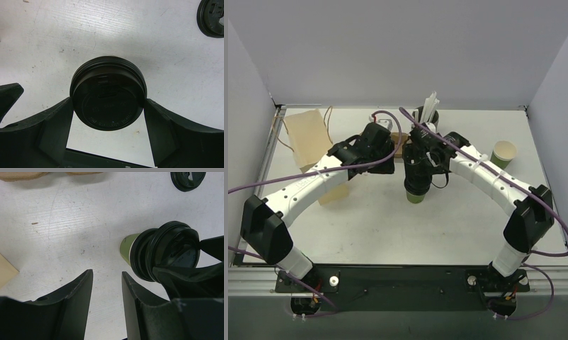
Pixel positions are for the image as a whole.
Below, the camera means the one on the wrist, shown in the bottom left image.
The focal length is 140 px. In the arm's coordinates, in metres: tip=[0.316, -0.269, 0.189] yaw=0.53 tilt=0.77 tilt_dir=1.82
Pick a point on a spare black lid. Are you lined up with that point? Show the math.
Spare black lid: pixel (188, 179)
Going straight down, the gripper lands at: (90, 253)
Gap right in the picture ≈ 0.224 m
Gap up in the picture ≈ 0.171 m
Picture right, in the arm's axes = (cos(yaw), sin(yaw)) = (cos(0.53), sin(0.53)) = (0.863, 0.506)
Picture up, in the arm's axes = (-sin(yaw), cos(yaw)) = (-0.506, 0.863)
Move = gap right × picture right + gap up × picture up = 0.224 × (0.863, 0.506) + 0.171 × (-0.506, 0.863) = (0.107, 0.261) m
New position = tip + move = (0.316, -0.269) + (0.107, 0.261) = (0.423, -0.008) m
Distance to move = √(0.107² + 0.261²) = 0.282 m
Lined up (within 0.02 m)? 0.282 ≥ 0.02, so no
